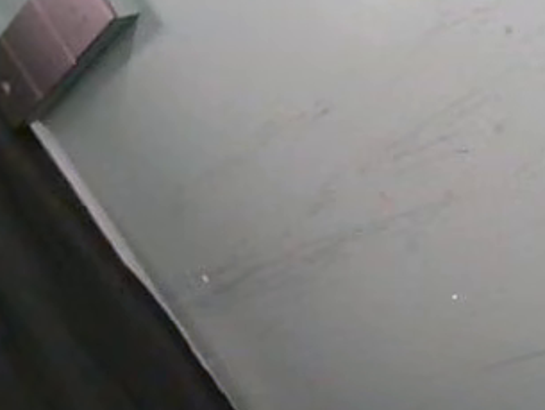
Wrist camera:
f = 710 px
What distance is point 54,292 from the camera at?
939mm
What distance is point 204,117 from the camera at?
823mm
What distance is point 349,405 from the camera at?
872mm
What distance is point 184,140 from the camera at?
853mm
